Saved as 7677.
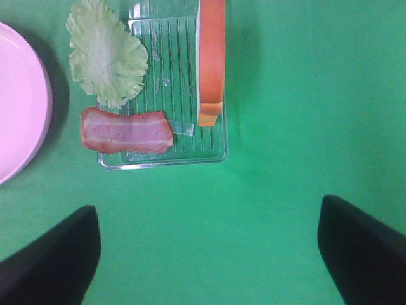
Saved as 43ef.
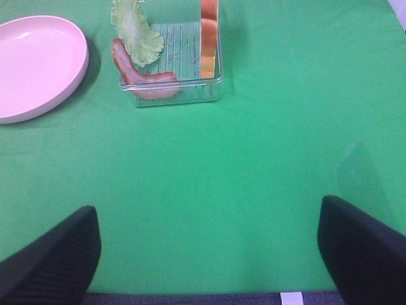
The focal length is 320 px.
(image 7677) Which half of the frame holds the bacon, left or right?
left
